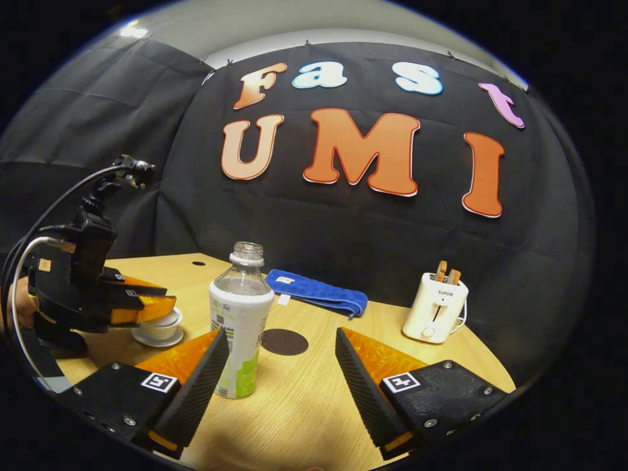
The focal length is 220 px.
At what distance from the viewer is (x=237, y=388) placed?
149 mm

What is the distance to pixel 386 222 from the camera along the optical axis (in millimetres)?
523

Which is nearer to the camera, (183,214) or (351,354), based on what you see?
(351,354)

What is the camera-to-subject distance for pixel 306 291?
53.9 centimetres

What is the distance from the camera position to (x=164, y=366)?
65 millimetres

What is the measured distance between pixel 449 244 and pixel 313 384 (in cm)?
48.3

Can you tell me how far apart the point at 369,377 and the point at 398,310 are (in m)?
0.515

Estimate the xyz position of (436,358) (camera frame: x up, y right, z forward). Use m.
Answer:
(-0.260, 0.254, 0.286)

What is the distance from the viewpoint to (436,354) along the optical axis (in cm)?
30.1

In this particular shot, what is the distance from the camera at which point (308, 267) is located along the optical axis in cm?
61.4

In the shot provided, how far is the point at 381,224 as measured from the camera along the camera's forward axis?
20.83 inches

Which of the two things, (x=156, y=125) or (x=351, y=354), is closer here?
(x=351, y=354)

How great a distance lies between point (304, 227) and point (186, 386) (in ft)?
1.827

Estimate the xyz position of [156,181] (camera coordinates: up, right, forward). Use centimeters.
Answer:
(27.9, -66.9, 68.7)

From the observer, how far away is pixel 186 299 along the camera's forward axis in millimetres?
371

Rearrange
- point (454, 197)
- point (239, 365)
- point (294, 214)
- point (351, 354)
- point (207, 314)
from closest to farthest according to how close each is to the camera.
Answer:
point (351, 354) → point (239, 365) → point (207, 314) → point (454, 197) → point (294, 214)

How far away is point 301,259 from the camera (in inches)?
24.29

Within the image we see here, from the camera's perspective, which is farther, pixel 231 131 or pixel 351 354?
pixel 231 131

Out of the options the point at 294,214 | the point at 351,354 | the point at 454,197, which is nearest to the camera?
the point at 351,354

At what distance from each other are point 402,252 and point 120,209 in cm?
113.6

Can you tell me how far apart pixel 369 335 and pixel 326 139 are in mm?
572

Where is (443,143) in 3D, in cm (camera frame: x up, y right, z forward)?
(28.3, 36.9, 44.2)

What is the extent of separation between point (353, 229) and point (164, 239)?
756mm
